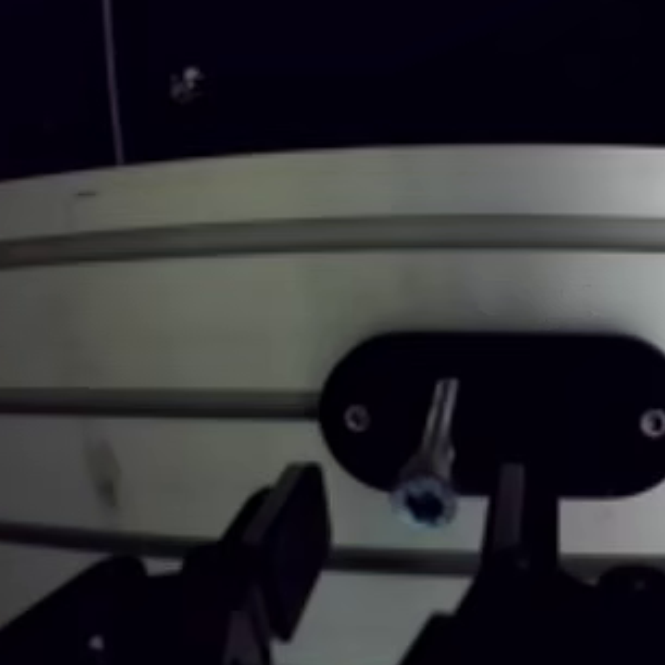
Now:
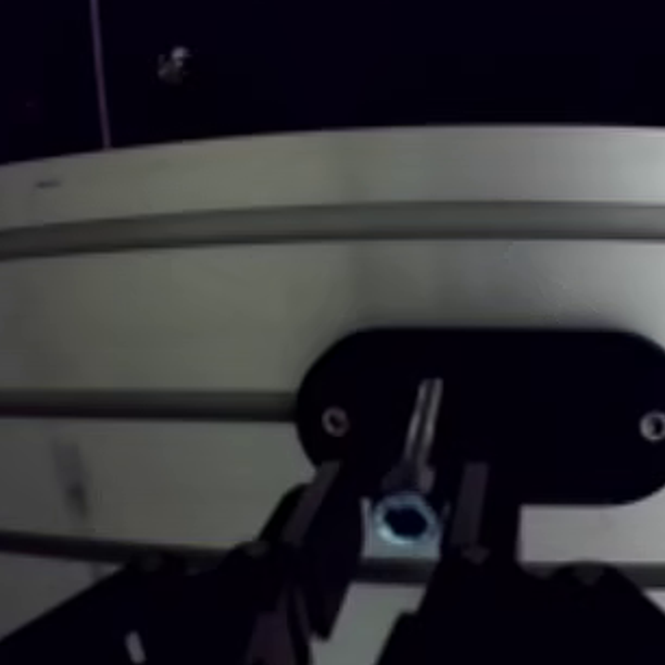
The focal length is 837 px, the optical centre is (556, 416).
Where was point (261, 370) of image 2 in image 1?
[285, 371]
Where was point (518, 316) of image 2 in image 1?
[528, 321]
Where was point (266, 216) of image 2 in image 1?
[291, 226]
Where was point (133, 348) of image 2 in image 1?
[163, 350]
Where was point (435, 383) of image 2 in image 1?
[451, 383]
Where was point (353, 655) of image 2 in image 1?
[368, 644]
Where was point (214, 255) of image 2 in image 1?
[241, 263]
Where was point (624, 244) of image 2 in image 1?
[627, 254]
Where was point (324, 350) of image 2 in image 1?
[346, 353]
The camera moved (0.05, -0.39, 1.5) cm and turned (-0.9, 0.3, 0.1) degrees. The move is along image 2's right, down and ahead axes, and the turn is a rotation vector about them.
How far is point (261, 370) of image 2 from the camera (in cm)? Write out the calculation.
Same point in image 1: (285, 371)
Lens distortion: too large to triangulate
Depth ≈ 21.8 cm
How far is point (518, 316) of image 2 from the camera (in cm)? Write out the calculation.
Same point in image 1: (528, 321)
Lens distortion: small
With the camera's turn undone = (528, 321) rotated by (0.9, -0.3, -0.1) degrees = (523, 308)
Shift in y = 308 - 316 = -8 px, too small to triangulate
Depth ≈ 21.3 cm
